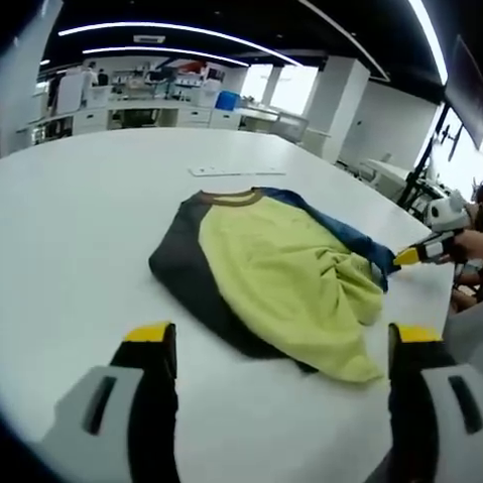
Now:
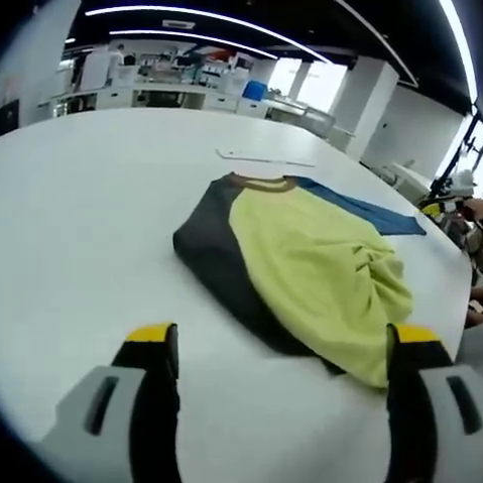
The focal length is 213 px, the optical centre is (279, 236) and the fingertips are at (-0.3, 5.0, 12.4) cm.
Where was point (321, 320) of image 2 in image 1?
[288, 323]
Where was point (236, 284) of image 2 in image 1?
[207, 298]
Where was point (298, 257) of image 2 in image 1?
[265, 267]
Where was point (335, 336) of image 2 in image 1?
[303, 337]
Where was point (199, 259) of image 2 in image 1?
[173, 278]
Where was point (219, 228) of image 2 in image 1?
[190, 247]
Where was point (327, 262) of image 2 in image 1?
[292, 269]
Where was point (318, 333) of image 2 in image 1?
[286, 335]
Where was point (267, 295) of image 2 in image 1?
[236, 306]
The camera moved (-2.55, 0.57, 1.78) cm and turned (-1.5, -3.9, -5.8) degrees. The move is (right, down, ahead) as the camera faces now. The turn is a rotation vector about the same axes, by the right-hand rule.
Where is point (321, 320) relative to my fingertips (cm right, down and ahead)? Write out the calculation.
In image 1: (288, 323)
Lens distortion: too large to triangulate
Depth by eye ≈ 18.3 cm
Right of the camera ≈ 3.8 cm
Down from the camera ≈ 7.8 cm
Offset = (right, down, depth) − fingertips = (3.8, 7.8, 18.3) − (-0.3, 5.0, 12.4) = (4.1, 2.8, 5.9) cm
Is that point where the fingertips would close? no
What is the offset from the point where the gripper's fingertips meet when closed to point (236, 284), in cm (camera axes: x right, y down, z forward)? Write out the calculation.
In image 1: (207, 298)
Lens distortion: too large to triangulate
Depth by eye ≈ 18.8 cm
Right of the camera ≈ -4.0 cm
Down from the camera ≈ 4.5 cm
Offset = (right, down, depth) − fingertips = (-4.0, 4.5, 18.8) − (-0.3, 5.0, 12.4) = (-3.7, -0.5, 6.4) cm
Is that point where the fingertips would close? no
